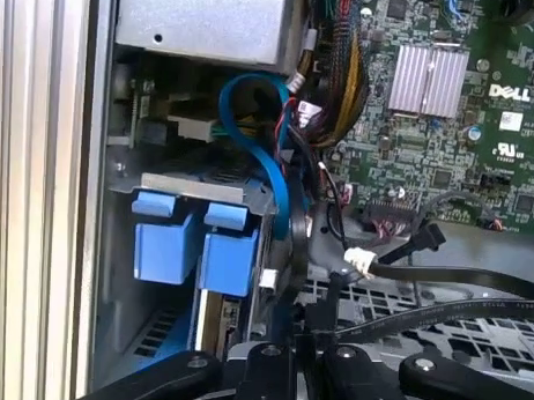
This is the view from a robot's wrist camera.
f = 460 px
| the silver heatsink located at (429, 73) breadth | 43 millimeters |
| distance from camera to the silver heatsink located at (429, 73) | 290 millimeters |
